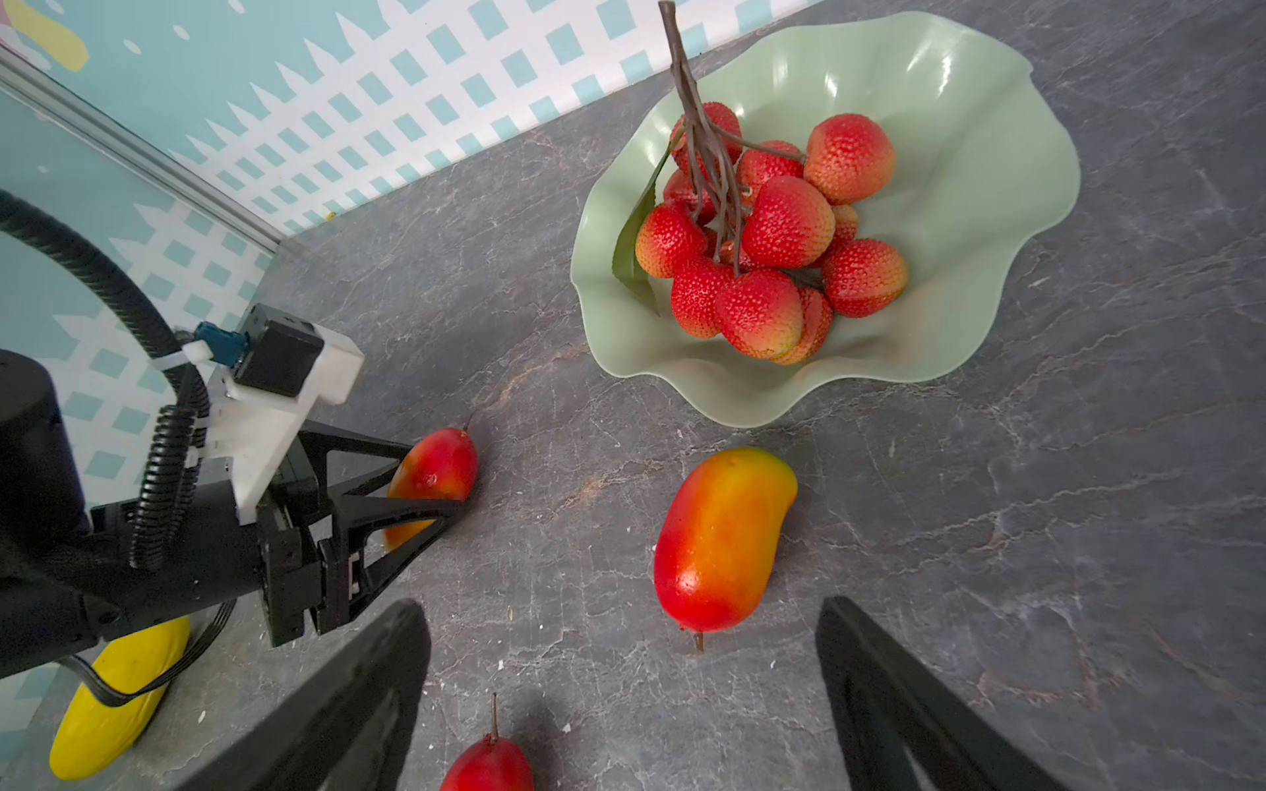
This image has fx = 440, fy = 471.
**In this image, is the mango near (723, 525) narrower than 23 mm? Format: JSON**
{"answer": false}

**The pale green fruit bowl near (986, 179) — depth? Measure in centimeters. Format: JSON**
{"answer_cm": 19.1}

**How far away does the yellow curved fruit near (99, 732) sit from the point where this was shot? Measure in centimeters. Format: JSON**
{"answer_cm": 35.1}

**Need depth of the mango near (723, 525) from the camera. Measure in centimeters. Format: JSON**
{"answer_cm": 18.6}

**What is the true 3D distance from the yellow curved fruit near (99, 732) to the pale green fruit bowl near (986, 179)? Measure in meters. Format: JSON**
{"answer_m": 0.686}

